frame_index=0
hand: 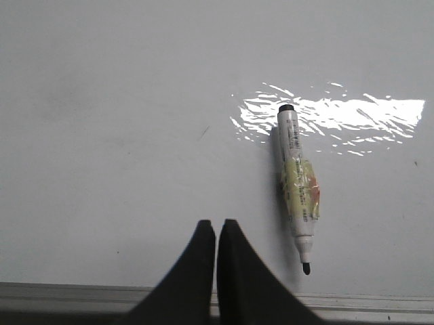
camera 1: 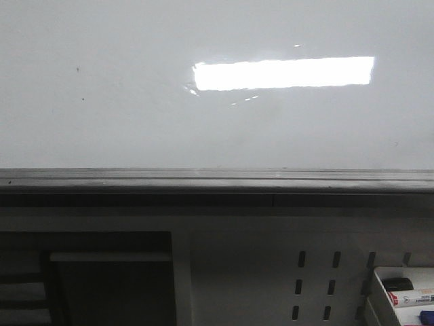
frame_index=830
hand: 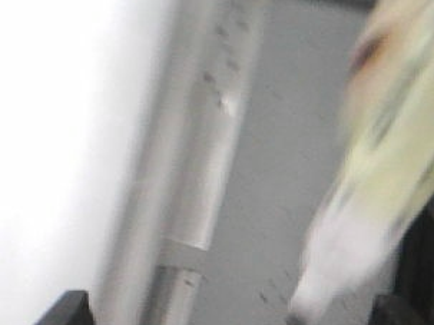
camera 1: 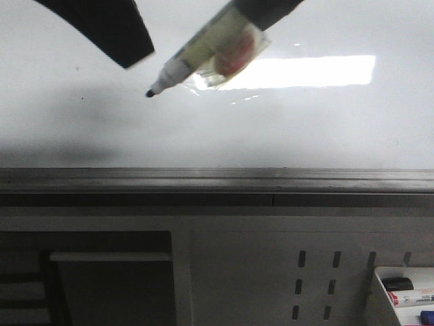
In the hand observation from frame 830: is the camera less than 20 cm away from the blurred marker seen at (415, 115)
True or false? True
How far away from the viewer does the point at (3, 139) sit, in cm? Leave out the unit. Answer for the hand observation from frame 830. 19.5
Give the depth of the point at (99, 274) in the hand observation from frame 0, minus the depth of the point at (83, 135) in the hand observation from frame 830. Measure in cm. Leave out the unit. 3.3
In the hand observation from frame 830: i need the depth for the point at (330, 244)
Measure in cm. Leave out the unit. 12.2
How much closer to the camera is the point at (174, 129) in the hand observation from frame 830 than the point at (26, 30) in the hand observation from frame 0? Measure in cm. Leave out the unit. 9.5
